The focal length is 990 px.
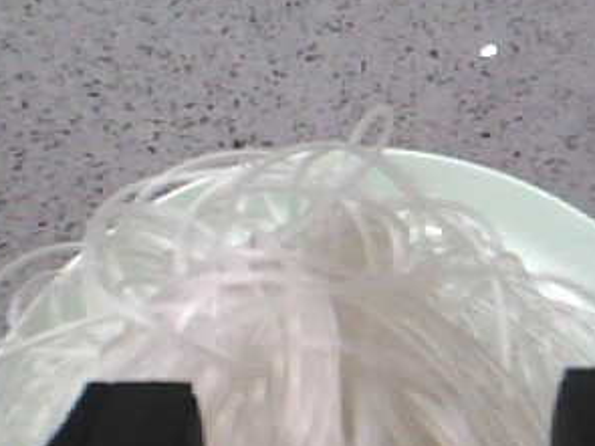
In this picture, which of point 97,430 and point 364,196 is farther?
point 364,196

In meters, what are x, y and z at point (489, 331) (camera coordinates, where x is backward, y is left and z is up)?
(-0.215, -0.042, -0.024)

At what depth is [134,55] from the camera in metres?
0.293

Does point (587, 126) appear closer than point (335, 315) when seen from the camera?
No

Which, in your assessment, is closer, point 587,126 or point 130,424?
point 130,424

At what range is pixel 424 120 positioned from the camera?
0.927 feet

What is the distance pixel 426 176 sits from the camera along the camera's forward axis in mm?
254

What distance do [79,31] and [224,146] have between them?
5.9 cm

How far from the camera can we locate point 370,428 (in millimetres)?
175

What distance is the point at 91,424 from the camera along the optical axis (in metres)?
0.099

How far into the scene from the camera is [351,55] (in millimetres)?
293

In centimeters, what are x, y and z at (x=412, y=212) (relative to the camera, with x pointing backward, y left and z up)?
(-24.9, -2.9, 0.3)

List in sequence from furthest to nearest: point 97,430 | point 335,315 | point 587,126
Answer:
point 587,126
point 335,315
point 97,430

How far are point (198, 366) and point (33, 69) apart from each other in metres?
0.139

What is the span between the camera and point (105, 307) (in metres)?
0.235

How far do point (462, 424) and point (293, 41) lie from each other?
0.485ft

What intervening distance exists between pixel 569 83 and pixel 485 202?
60 mm

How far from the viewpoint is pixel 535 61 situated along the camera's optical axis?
0.291 meters

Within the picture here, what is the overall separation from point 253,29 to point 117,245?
0.089 meters

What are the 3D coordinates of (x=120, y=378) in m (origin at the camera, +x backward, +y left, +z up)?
(-0.199, 0.035, -0.030)

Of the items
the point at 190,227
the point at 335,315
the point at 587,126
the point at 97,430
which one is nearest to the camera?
the point at 97,430

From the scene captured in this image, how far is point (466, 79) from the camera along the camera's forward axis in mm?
289

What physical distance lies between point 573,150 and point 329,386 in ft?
0.433
